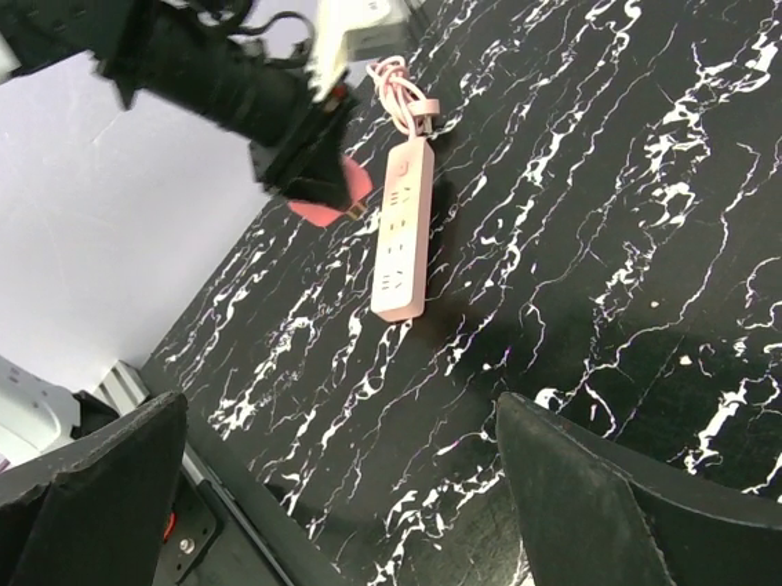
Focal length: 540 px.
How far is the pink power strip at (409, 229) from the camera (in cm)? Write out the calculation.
Real size ≈ 4.8 cm
Endpoints: (380, 227), (428, 231)
Apparent size = √((428 - 380)² + (231 - 227)²) = 48 px
Distance from the camera = focal length · real size / apparent size = 540 · 4.8 / 48 = 54.0 cm
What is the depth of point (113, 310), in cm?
78.3
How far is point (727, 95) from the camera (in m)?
0.424
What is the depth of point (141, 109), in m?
0.711
